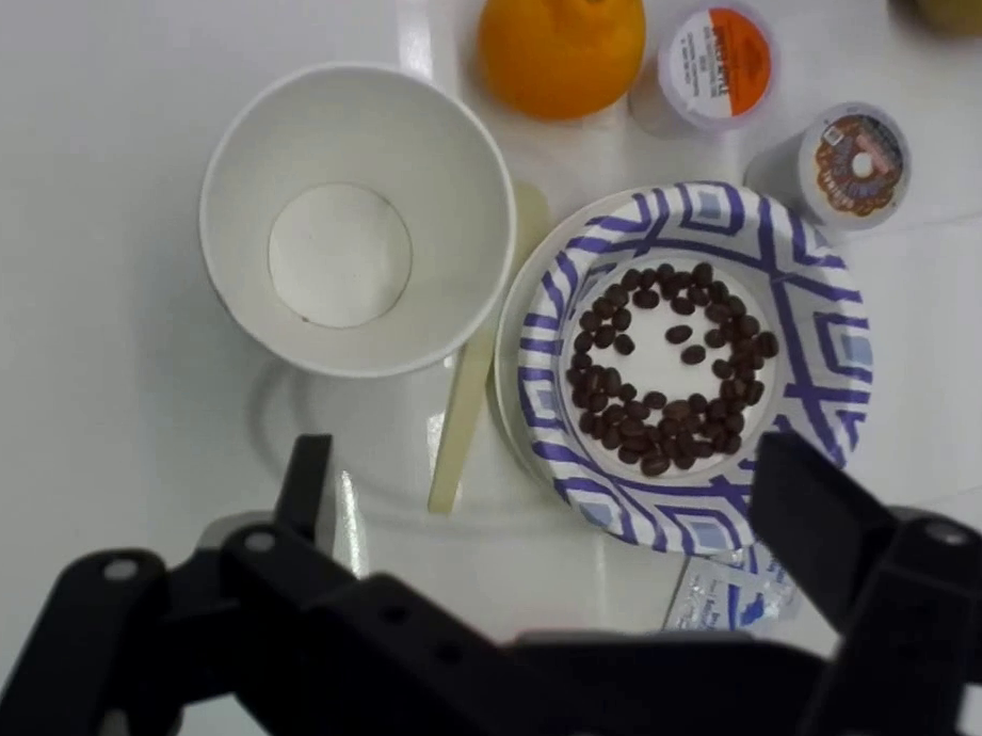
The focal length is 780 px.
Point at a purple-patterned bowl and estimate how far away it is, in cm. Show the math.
Location: (826, 330)
Endpoints: (625, 541), (743, 187)
Span in pixels = √((743 - 625)² + (541 - 187)²) = 373 px
Real span ≈ 15.0 cm
Depth = focal length · real span / span in pixels = 780 · 15.0 / 373 = 31.4 cm
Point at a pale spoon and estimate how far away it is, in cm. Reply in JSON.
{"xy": [462, 431], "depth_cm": 33.9}
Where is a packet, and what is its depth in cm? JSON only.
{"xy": [725, 595], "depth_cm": 35.9}
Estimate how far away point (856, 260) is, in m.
0.357
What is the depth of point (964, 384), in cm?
37.0
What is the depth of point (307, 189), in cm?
31.5
